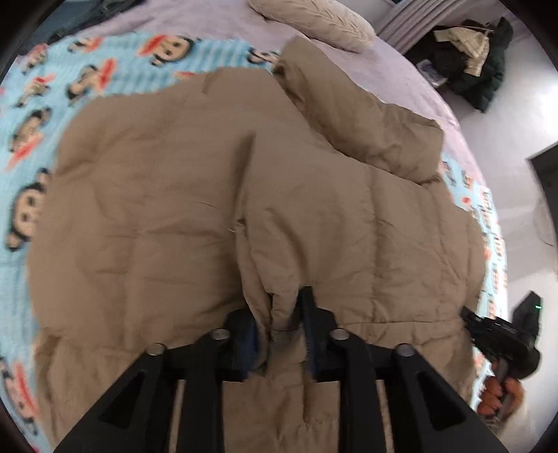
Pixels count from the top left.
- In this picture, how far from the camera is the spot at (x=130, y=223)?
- 3.7 inches
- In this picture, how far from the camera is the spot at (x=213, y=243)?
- 4.3 inches
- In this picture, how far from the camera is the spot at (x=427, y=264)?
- 6.3 inches
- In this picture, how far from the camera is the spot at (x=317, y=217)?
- 4.7 inches
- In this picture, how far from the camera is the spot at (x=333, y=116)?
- 6.2 inches
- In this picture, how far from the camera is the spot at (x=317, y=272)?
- 4.8 inches
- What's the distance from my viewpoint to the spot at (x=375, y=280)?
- 5.5 inches
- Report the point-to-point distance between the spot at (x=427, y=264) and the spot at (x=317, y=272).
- 4.6 inches
